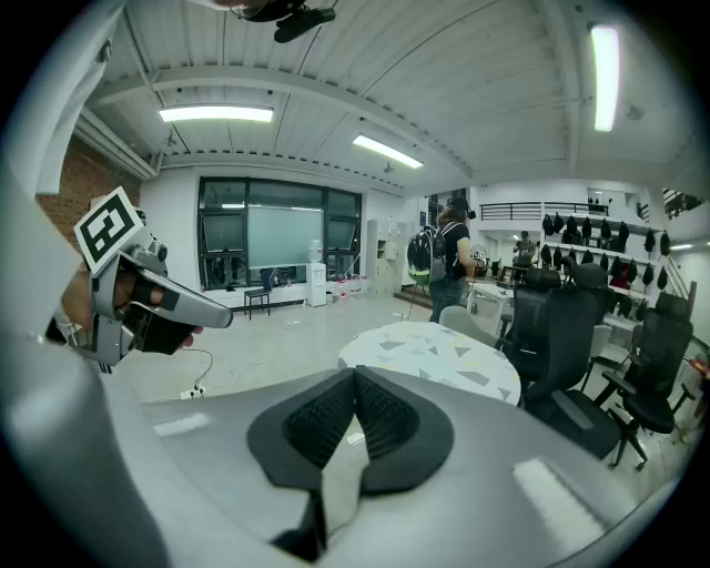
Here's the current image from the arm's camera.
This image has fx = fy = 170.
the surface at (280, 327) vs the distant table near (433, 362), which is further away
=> The surface at (280, 327).
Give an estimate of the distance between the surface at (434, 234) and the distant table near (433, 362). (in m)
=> 0.98m.
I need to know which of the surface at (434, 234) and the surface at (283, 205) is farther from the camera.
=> The surface at (283, 205).
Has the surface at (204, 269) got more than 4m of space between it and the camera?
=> Nope.
